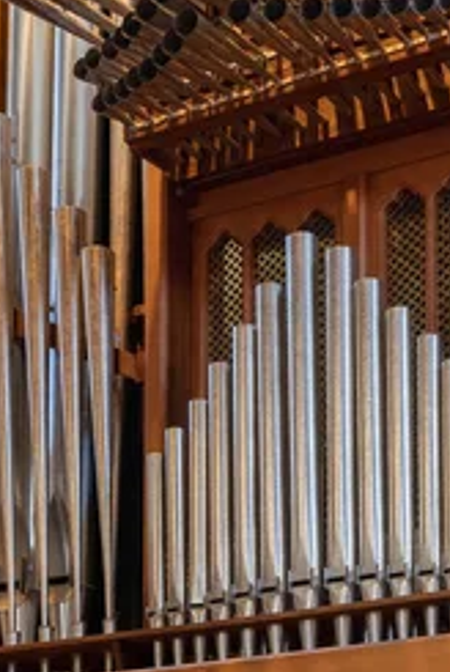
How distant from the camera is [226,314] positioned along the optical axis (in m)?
7.71

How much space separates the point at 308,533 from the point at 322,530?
0.05 m

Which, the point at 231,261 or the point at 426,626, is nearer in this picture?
the point at 426,626

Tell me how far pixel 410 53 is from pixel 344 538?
1378mm

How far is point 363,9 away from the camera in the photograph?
22.5 feet

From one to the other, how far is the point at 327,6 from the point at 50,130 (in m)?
1.60

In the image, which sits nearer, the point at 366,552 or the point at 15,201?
the point at 366,552

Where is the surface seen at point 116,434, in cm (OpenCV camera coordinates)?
(-33, 30, 764)

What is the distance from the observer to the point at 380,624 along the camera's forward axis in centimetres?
663

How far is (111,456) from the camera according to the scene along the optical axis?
752 centimetres

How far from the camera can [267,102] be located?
7351 millimetres

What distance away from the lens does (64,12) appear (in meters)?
7.52

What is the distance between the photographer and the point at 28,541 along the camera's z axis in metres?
7.69

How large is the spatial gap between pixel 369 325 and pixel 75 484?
122cm

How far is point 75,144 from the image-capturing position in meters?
8.24

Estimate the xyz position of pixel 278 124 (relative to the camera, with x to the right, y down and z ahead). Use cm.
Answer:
(16, -64, 753)

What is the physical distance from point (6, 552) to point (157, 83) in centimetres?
148

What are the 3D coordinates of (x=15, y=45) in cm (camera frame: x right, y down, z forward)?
(-71, -98, 846)

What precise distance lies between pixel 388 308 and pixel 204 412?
2.04 feet

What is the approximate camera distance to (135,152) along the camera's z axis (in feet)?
25.4
